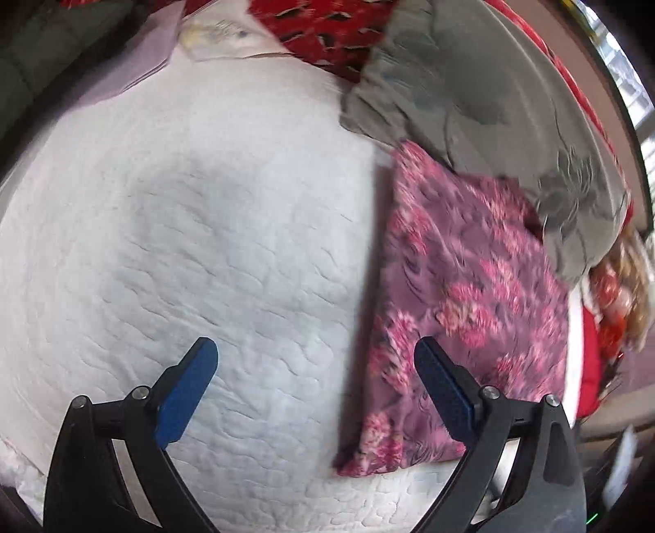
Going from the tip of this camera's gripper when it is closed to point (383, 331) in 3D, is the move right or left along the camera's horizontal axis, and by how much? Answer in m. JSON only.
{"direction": "right", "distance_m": 0.040}

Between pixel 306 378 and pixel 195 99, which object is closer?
pixel 306 378

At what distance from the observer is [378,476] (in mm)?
130

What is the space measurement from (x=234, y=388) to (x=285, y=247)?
9.4 centimetres

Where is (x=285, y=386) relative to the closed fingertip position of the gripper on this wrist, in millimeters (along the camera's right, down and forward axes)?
(-19, 34, 3)

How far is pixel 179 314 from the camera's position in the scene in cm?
12.7

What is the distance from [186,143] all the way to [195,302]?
0.434 feet

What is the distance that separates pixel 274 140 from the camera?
0.647 ft

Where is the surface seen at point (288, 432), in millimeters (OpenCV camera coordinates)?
(-17, 96, 125)

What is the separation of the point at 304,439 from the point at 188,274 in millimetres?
121

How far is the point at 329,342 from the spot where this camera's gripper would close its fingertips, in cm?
2.5

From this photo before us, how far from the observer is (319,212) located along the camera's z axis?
18.3cm

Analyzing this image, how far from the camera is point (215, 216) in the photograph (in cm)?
15.6

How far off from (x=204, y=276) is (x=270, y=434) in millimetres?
101

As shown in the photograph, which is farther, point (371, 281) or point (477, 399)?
point (371, 281)

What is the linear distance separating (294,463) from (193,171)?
210mm

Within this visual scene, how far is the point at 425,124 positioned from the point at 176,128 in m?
0.245

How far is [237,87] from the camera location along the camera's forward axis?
0.213 m

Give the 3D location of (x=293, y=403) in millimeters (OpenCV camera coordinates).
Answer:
(-15, 79, 132)

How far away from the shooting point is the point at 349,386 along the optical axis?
14.6 cm

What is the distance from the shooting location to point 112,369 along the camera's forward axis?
0.102m

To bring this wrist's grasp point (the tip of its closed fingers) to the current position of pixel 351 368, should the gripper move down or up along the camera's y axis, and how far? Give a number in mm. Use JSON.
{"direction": "down", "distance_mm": 29}

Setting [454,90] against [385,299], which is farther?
[454,90]

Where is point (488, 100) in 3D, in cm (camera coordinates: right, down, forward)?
(19.6, -19.2, 19.0)

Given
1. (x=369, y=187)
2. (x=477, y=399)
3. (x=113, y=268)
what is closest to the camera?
(x=477, y=399)

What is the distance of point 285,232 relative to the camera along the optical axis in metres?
0.168

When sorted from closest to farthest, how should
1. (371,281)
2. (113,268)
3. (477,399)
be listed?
(477,399) < (113,268) < (371,281)
